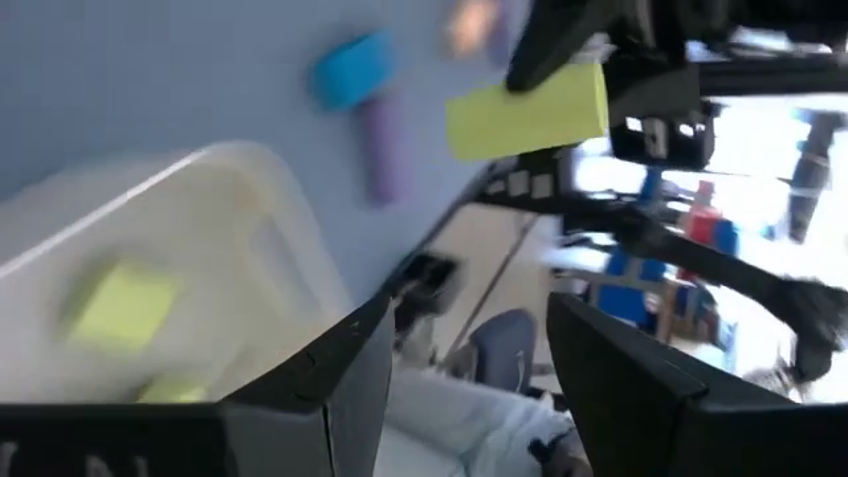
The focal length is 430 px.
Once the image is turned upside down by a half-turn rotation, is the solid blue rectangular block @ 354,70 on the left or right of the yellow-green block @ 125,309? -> Left.
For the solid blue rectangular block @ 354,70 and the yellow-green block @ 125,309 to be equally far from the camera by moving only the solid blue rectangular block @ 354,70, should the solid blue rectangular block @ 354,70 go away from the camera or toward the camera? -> Toward the camera.
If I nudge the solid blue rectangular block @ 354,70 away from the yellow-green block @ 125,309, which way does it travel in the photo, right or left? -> Right.
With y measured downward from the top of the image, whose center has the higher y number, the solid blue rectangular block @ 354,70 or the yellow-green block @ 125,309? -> The yellow-green block.
